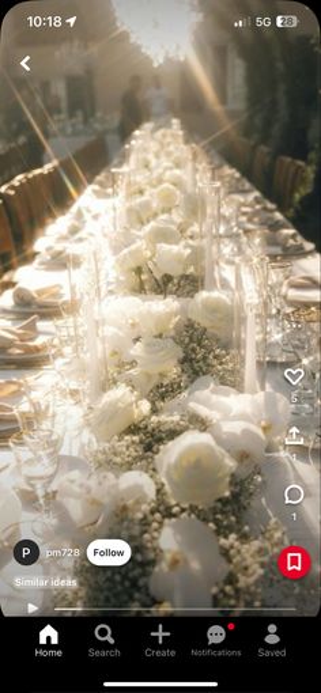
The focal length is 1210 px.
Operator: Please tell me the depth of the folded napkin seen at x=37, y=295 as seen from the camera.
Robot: 3.34 m.
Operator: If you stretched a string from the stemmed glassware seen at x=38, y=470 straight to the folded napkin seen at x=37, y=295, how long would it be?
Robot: 1.33 m.
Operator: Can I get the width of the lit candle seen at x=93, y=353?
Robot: 0.02 m.
